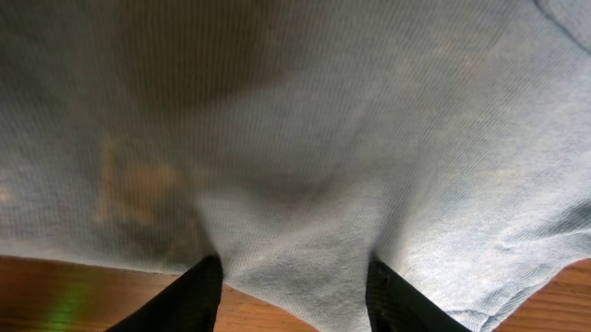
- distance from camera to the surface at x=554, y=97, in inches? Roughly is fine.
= 3
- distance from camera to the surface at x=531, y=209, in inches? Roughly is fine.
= 4
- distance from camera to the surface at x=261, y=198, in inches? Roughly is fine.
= 3
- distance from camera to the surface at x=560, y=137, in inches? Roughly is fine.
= 3
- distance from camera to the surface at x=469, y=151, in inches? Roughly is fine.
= 3
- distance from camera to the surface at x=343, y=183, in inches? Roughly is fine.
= 3
